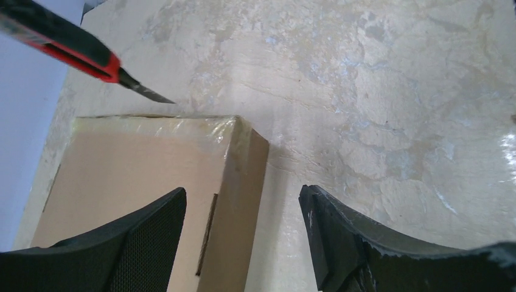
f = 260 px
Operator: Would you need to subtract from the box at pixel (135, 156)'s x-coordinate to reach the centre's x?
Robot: no
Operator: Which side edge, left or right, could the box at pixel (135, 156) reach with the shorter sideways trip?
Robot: left
